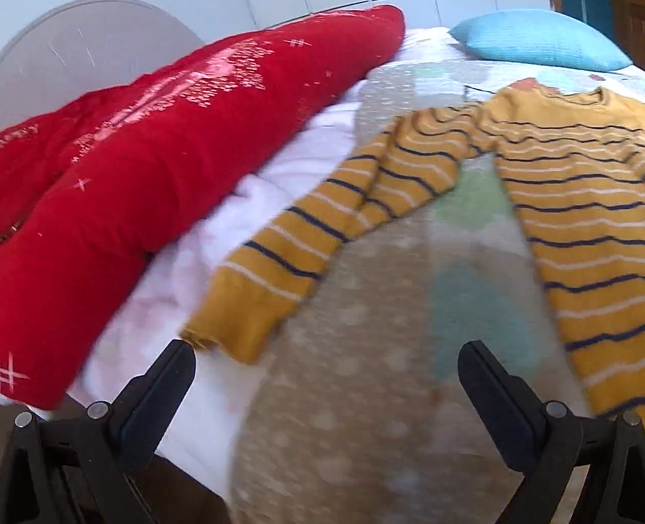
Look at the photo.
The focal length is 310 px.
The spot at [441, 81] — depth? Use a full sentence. The spot at [441, 81] is at a depth of 45.5 centimeters.
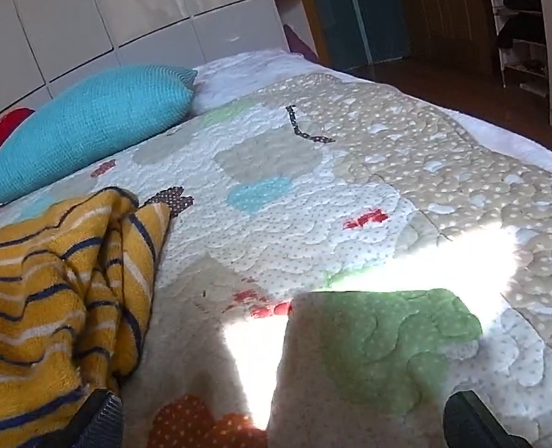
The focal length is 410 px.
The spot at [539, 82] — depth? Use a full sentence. The spot at [539, 82] is at a depth of 166.9 centimeters.
